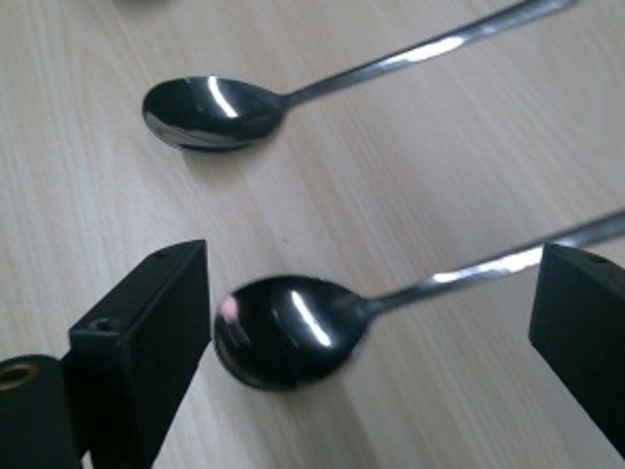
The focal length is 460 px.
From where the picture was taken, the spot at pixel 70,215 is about 17.1 cm away.
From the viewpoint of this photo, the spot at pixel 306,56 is 18.7 cm away.
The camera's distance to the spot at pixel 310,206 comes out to 16.9 cm.
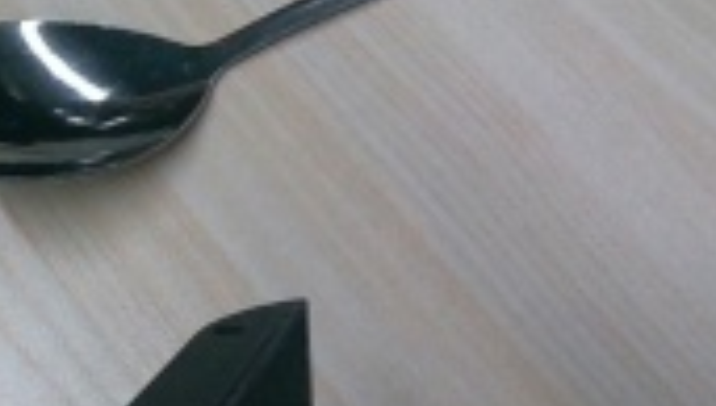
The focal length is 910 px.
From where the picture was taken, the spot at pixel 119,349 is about 15.2 cm away.
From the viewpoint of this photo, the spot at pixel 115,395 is 14.9 cm away.
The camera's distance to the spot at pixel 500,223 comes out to 15.7 cm.
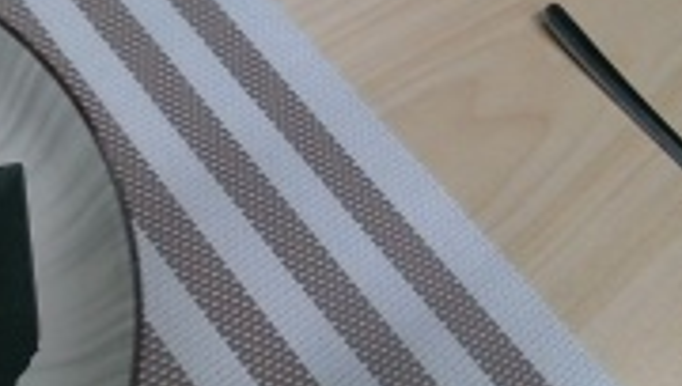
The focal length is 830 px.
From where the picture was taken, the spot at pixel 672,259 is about 22.9 cm away.
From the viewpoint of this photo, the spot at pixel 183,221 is 19.8 cm away.
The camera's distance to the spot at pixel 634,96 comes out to 25.4 cm.
